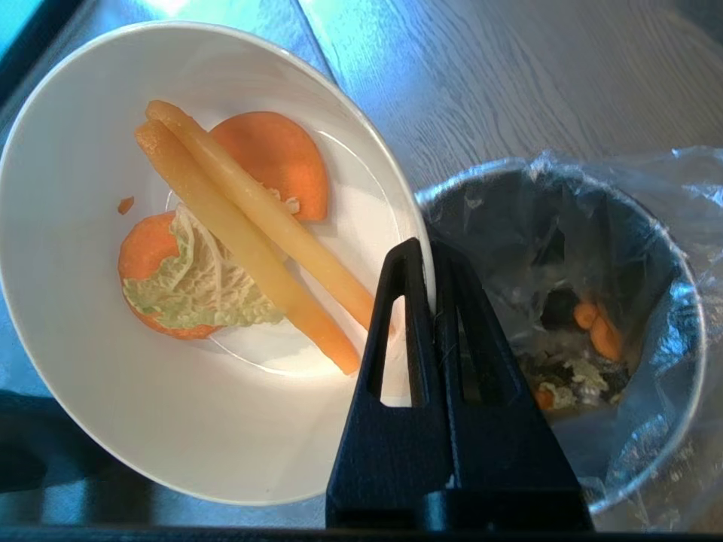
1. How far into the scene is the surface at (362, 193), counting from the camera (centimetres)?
About 14.1 centimeters.
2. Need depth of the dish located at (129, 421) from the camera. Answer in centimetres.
About 14.3 centimeters.
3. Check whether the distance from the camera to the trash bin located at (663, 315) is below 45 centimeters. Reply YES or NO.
YES.
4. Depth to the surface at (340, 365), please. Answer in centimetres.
About 15.1 centimeters.
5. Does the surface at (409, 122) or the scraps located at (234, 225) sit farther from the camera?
The surface at (409, 122).
